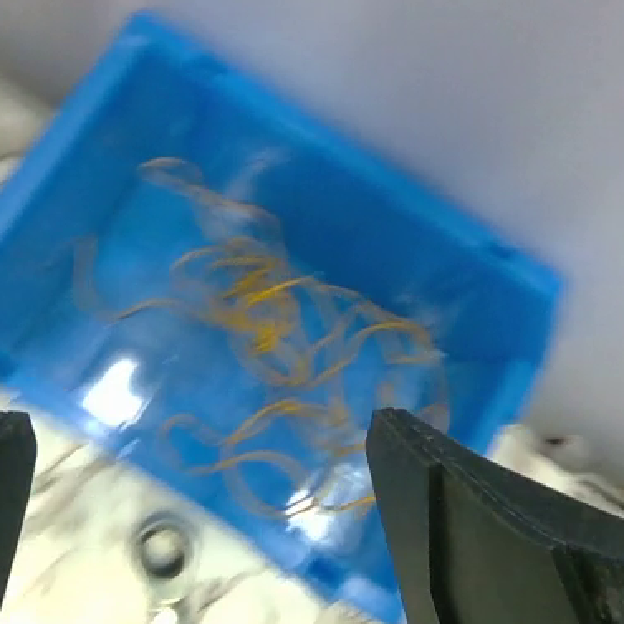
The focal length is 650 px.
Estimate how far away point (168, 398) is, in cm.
33.5
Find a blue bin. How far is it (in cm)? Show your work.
Position in the image: (353, 154)
Endpoints: (149, 477), (360, 146)
Apparent size = sqrt((360 - 149)**2 + (477 - 146)**2) = 393 px
True size ~ 15.0 cm
Distance = focal length * true size / apparent size = 650 * 15.0 / 393 = 24.8 cm
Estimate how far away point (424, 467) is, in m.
0.12
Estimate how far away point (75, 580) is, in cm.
31.9
